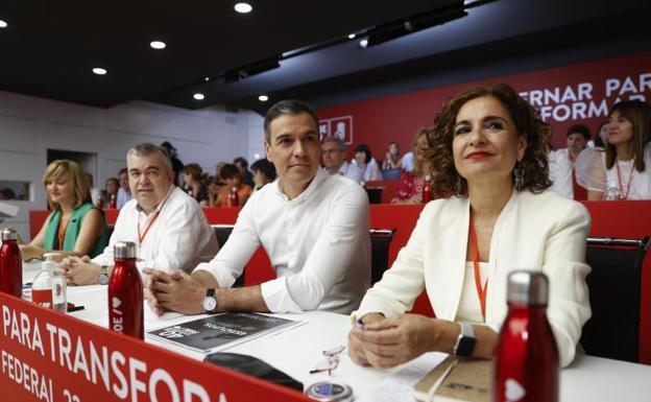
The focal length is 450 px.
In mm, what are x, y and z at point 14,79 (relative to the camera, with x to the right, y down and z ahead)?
(-5141, -1998, 7492)

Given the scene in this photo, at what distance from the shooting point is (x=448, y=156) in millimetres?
1551

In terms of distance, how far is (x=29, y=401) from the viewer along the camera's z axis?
117 cm

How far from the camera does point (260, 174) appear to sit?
5254mm

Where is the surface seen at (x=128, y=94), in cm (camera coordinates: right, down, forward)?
(-370, -200, 854)

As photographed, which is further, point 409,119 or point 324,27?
point 409,119

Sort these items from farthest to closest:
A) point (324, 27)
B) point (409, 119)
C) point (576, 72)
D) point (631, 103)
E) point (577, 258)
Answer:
point (409, 119) → point (576, 72) → point (324, 27) → point (631, 103) → point (577, 258)

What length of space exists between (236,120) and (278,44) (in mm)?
6125

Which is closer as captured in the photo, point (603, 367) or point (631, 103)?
point (603, 367)

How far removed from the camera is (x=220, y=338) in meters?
1.13

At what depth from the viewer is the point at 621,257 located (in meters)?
1.22

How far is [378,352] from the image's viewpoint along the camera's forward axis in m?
0.89

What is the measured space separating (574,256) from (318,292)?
766 mm

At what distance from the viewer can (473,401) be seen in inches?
28.8

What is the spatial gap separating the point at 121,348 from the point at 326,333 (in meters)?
0.53

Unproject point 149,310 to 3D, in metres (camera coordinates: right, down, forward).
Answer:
(-0.56, 0.35, 1.45)

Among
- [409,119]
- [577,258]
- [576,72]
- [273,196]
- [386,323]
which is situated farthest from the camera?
[409,119]

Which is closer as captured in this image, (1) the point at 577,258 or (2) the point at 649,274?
(1) the point at 577,258

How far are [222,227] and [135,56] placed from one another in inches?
190

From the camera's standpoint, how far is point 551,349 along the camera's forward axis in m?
0.47

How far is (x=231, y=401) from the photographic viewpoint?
2.04 ft

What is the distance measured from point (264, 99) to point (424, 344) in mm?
9705

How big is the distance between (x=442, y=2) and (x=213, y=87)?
211 inches
